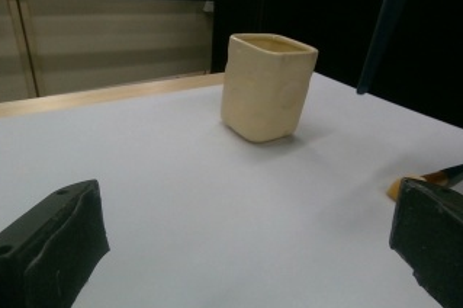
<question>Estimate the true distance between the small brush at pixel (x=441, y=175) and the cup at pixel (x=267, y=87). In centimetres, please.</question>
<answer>21.3</answer>
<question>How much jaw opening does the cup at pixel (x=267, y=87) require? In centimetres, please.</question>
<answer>9.6</answer>
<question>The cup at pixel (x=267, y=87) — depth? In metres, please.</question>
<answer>0.334</answer>
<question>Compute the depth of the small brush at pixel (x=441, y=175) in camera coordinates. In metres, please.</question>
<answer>0.341</answer>
